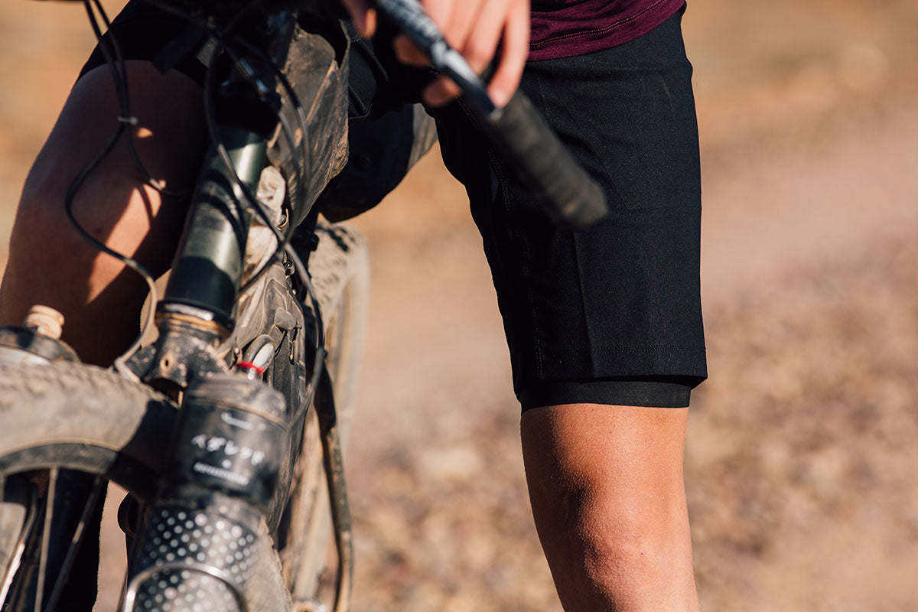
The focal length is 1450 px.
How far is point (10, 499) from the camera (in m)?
1.11
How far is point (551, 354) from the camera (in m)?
1.45
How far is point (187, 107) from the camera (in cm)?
125.9
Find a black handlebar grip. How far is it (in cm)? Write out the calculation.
Pixel: (545, 164)
Opposite edges: (499, 109), (594, 223)
Apparent size = √((594 − 499)² + (223 − 109)²) = 148 px
True size ≈ 11.0 cm
Distance from the camera = focal length × true size ÷ apparent size = 1450 × 11.0 ÷ 148 = 107.8 cm
